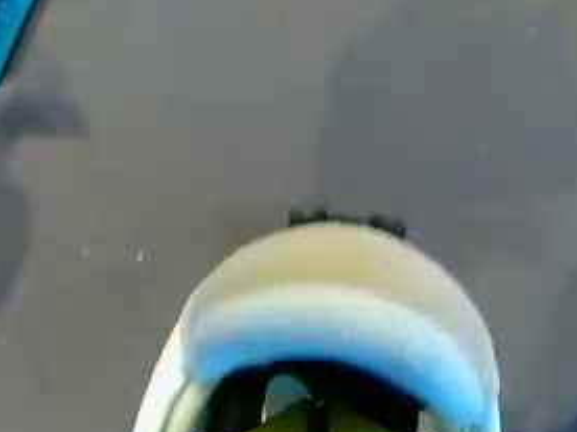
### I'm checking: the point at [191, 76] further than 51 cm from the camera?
Nope.

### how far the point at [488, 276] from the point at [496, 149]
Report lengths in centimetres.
5.9 cm

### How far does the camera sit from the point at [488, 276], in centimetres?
Close to 16.7 cm.

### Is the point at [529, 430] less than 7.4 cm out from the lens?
Nope.

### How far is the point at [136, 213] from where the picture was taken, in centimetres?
18.5 cm from the camera.

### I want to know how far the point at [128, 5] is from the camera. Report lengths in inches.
It's 8.7 in away.

